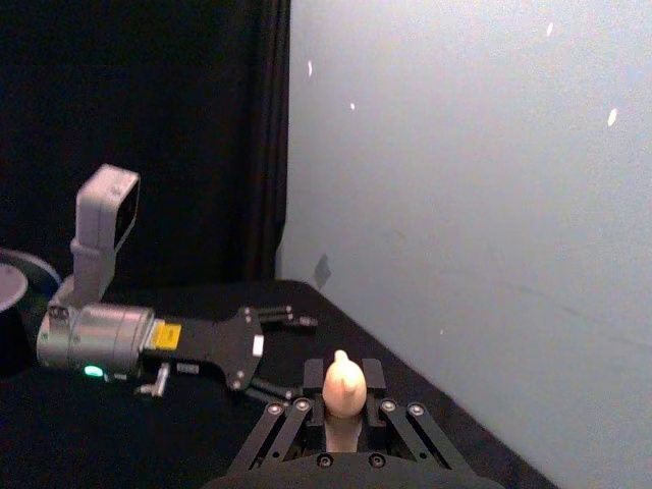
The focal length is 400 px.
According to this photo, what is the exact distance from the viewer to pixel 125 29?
763 millimetres

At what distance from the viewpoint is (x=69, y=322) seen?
30.3cm

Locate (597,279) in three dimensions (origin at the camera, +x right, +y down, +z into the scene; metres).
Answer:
(0.251, 0.032, 0.365)

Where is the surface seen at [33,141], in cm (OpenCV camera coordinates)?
(-54.1, -19.4, 74.0)

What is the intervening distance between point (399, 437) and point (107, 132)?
0.858 m

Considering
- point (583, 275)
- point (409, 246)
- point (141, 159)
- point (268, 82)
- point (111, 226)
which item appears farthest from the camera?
point (268, 82)

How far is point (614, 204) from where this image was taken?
35.0cm

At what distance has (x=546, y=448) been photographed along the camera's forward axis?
0.415 m

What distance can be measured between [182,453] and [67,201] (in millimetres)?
618

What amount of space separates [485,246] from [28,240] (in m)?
0.825

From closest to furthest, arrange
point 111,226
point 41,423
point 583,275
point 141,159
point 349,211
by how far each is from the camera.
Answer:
point 111,226
point 583,275
point 41,423
point 349,211
point 141,159

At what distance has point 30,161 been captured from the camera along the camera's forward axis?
2.449 feet

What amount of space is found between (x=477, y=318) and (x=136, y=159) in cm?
72.2

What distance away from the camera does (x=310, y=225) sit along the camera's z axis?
2.832 feet

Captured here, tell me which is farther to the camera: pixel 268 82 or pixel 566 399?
pixel 268 82

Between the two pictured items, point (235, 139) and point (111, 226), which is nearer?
point (111, 226)

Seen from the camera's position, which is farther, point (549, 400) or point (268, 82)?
point (268, 82)

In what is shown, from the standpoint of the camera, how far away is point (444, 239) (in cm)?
52.8

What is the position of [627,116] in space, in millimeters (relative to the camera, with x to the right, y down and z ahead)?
(259, -110, 339)

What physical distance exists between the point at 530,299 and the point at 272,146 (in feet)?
2.181

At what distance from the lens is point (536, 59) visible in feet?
1.337

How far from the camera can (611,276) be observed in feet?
1.164

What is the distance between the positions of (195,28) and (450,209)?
662mm
